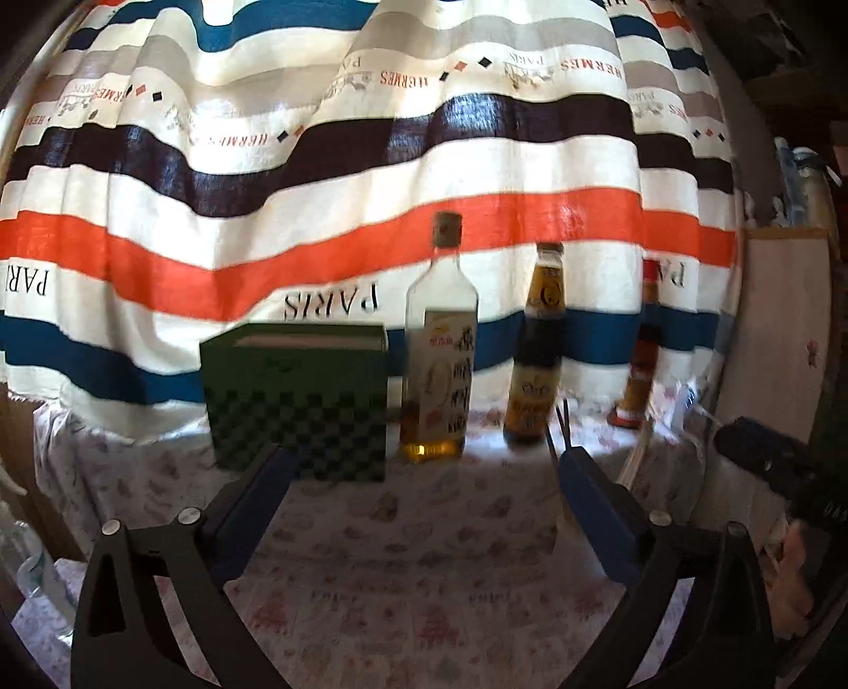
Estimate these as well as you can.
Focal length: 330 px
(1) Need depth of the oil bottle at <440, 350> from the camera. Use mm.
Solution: 308 millimeters.
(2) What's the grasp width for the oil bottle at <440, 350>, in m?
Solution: 0.070 meters.
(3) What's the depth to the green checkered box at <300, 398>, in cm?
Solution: 26.1 centimeters.
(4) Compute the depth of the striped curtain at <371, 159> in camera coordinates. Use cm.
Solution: 30.3 centimeters.
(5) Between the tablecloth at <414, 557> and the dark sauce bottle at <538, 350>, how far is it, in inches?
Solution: 11.4 inches.
